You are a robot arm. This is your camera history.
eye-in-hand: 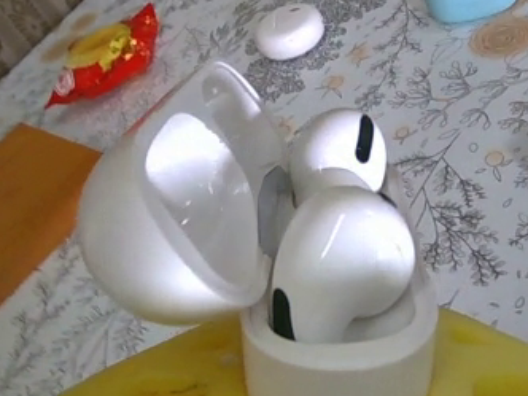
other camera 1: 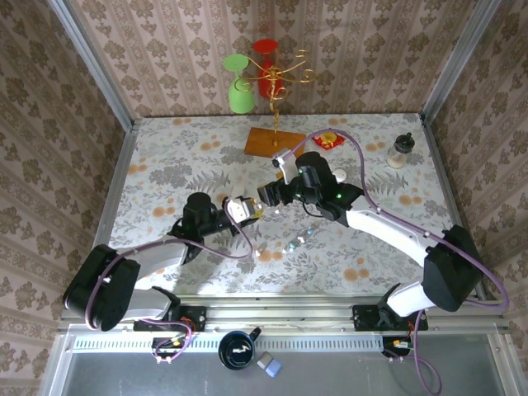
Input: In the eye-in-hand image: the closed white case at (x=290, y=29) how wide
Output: That'd be about 0.047m.
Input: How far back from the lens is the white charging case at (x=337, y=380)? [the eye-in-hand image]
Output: Approximately 0.057m.
